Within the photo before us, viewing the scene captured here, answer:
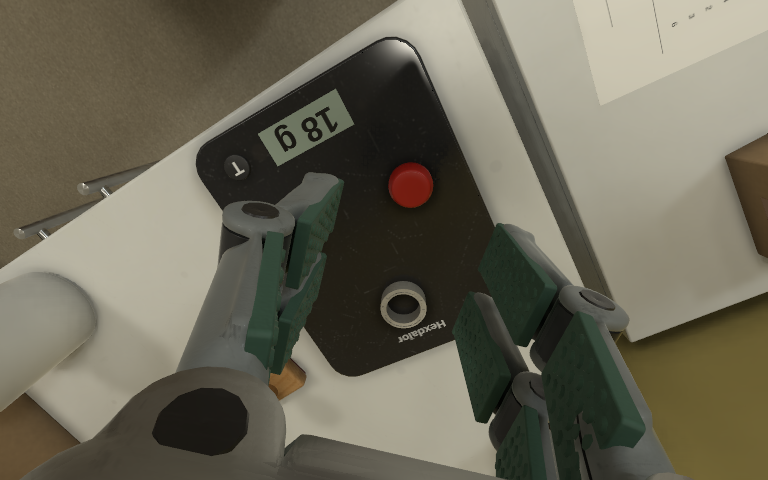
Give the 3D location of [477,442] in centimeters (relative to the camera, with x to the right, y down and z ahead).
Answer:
(9.2, 20.0, 36.6)

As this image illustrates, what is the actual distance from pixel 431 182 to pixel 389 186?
1.09 inches

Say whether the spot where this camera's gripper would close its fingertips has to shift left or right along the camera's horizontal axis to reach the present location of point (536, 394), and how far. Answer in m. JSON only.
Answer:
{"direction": "right", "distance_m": 0.034}

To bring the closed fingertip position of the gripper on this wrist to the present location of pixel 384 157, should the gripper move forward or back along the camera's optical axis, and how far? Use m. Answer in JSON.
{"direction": "forward", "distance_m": 0.119}

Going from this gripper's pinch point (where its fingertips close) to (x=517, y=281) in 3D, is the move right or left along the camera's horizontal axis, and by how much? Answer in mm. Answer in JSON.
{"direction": "right", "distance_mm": 33}

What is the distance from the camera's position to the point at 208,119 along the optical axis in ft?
3.193

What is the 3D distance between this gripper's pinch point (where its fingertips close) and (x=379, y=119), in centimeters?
14.3

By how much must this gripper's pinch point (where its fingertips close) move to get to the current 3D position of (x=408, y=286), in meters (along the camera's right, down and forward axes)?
(0.012, 0.020, 0.146)

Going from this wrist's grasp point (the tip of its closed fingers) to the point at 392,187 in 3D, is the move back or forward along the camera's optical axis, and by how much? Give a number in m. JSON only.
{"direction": "forward", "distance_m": 0.113}

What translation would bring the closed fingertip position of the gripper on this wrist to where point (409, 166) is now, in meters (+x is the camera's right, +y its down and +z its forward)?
(0.010, -0.062, 0.112)

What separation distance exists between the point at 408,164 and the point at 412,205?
0.088ft

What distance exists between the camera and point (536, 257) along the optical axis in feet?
0.355

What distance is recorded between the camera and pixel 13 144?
1.024 meters

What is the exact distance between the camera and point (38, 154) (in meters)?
1.031

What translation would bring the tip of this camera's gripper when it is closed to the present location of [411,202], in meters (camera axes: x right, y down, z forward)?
(0.012, -0.039, 0.116)

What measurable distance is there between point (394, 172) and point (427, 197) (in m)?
0.027

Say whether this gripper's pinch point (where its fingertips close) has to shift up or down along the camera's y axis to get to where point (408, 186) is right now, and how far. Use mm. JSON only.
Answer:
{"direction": "up", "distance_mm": 49}

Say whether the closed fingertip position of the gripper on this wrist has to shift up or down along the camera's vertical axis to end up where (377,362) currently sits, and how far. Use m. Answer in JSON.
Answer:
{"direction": "down", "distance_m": 0.089}

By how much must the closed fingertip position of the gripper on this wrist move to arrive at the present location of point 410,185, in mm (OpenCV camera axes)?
(11, -50, 112)

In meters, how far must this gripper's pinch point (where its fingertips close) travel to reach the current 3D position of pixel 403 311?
0.169
